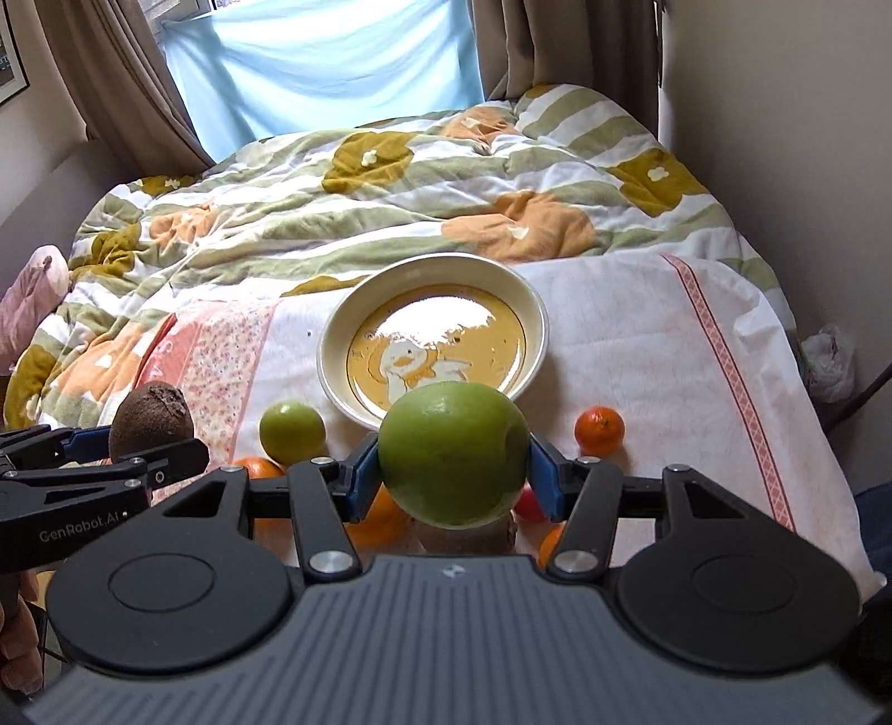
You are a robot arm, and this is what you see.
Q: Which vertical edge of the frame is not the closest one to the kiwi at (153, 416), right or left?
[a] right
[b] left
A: [a] right
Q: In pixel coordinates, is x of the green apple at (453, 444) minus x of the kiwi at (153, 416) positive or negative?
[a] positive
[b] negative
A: [a] positive
